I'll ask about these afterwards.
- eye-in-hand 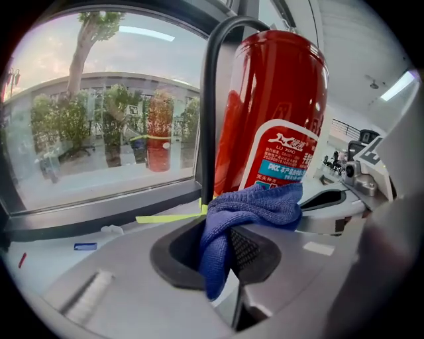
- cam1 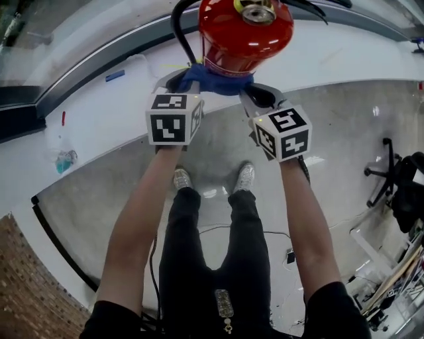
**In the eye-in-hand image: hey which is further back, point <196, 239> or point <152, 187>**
Point <152, 187> is deeper.

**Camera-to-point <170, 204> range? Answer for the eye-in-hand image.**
0.309 metres.

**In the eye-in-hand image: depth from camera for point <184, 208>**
0.334 metres, roughly.

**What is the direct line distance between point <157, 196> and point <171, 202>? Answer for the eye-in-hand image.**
I get 0.049 metres.

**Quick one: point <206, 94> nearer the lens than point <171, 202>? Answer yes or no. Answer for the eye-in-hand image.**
Yes.

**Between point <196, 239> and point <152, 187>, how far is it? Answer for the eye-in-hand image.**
Estimated: 0.316 metres.

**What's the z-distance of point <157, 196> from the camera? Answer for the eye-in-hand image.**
The depth is 0.295 metres.

